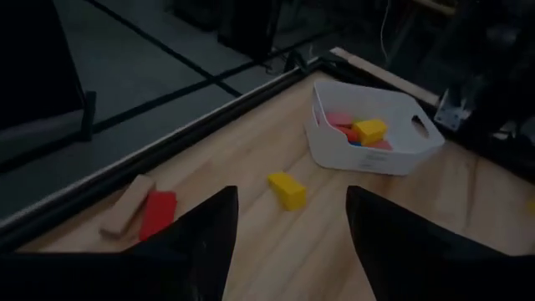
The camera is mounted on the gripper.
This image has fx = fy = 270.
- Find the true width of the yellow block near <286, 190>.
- 3.6 centimeters
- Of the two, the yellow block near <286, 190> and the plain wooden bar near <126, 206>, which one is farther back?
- the yellow block
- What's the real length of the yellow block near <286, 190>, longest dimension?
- 5.8 centimeters
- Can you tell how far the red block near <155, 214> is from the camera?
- 30.1 centimeters
